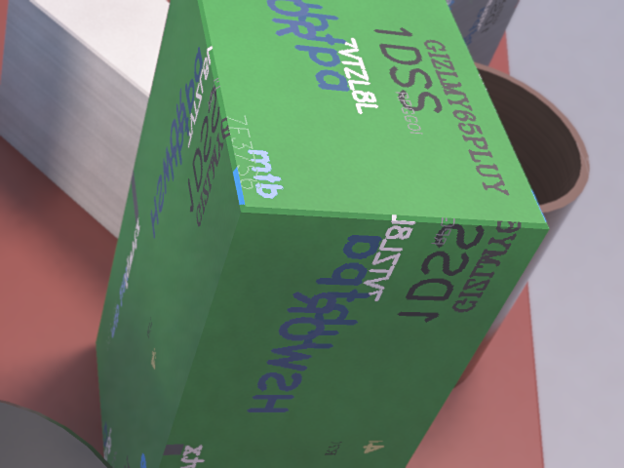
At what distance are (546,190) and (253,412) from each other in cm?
16.8

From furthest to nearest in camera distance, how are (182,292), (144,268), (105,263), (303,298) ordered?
(105,263) → (144,268) → (182,292) → (303,298)

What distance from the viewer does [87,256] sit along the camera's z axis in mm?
400

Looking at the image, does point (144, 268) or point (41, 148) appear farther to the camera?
point (41, 148)

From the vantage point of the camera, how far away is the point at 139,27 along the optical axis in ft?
1.268

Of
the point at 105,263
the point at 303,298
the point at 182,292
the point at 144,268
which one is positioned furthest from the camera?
the point at 105,263

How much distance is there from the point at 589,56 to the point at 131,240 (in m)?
2.014

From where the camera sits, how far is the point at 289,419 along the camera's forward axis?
0.852 feet

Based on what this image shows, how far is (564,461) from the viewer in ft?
4.786

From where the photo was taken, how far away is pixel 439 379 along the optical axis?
0.851 feet

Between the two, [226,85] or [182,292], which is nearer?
[226,85]

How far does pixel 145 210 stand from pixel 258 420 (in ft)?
0.234

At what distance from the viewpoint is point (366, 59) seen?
0.248m

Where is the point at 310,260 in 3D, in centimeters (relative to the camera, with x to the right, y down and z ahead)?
(0.0, 0.5, 21.8)

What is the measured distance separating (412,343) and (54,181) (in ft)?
0.710

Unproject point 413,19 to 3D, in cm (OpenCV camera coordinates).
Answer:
(2.5, -5.2, 26.6)

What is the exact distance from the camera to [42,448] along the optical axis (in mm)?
227

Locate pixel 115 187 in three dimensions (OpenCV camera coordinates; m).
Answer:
(-0.071, -0.017, 0.397)

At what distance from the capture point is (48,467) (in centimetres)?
22.4

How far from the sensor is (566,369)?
5.181ft

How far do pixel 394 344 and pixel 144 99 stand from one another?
0.513ft

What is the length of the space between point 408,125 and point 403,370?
5.7 cm

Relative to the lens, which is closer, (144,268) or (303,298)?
(303,298)
